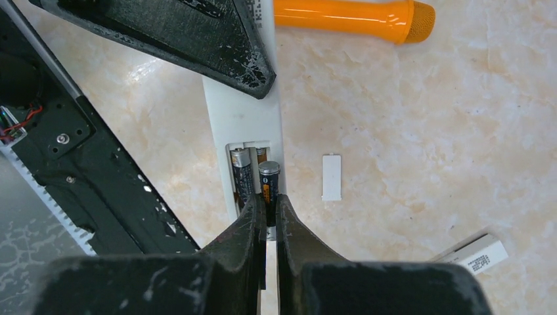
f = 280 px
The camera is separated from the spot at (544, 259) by 0.40 m.
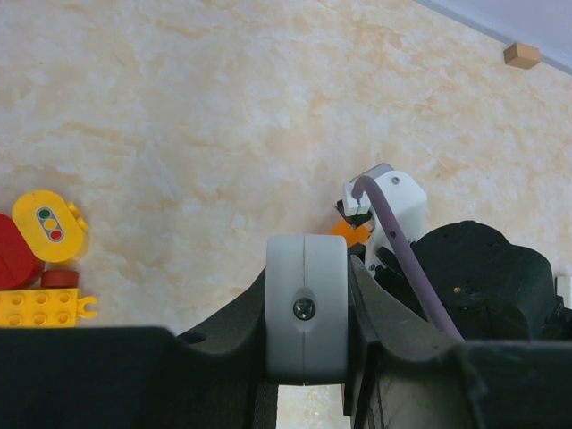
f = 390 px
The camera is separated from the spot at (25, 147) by 0.37 m.
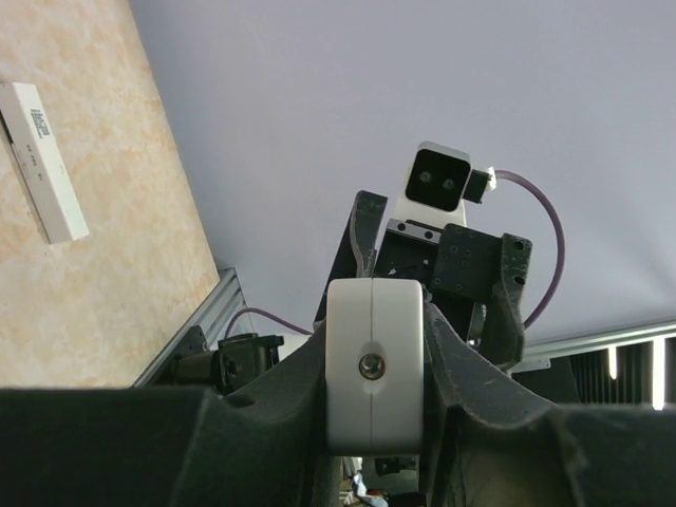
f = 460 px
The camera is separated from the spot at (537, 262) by 0.87 m.
